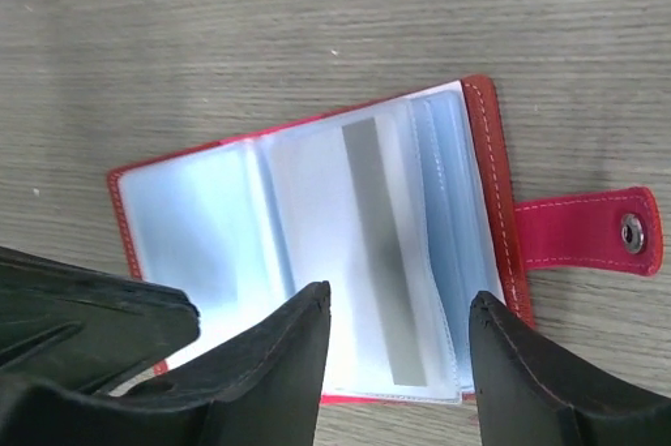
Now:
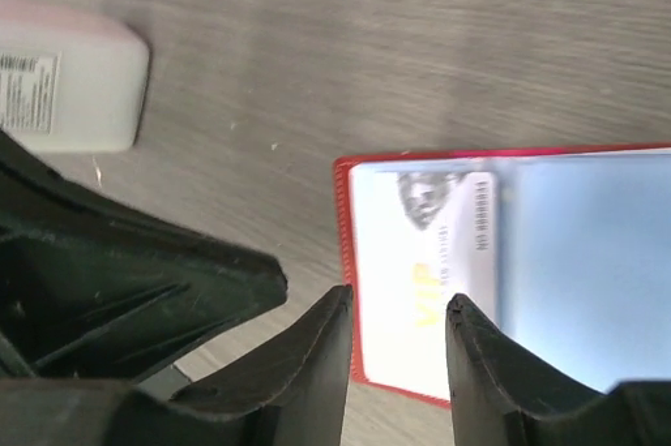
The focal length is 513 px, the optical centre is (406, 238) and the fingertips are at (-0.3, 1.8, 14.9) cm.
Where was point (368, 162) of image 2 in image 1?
[137, 168]
